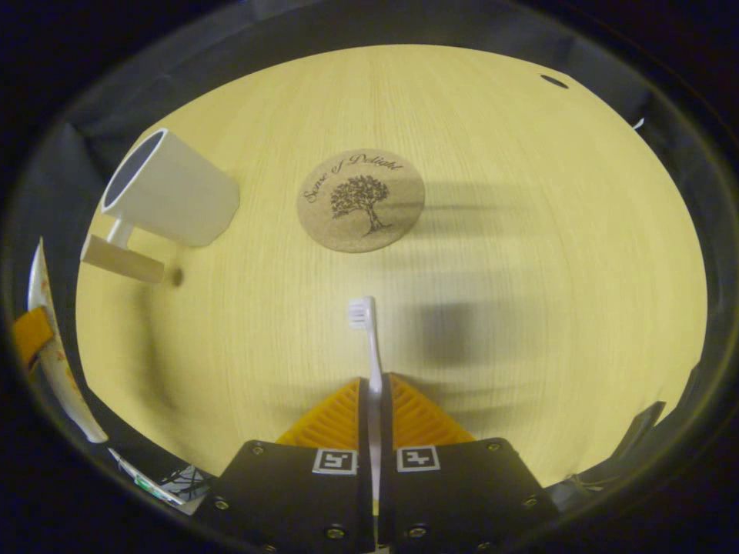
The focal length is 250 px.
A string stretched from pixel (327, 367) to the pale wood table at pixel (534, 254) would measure 16.6 centimetres.
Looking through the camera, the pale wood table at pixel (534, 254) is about 14.3 centimetres away.
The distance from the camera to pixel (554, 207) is 14.7 centimetres.
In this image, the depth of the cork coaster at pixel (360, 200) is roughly 16.8 centimetres.
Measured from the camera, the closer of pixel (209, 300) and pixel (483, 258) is pixel (483, 258).
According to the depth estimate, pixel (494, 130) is 17.2 centimetres from the camera.
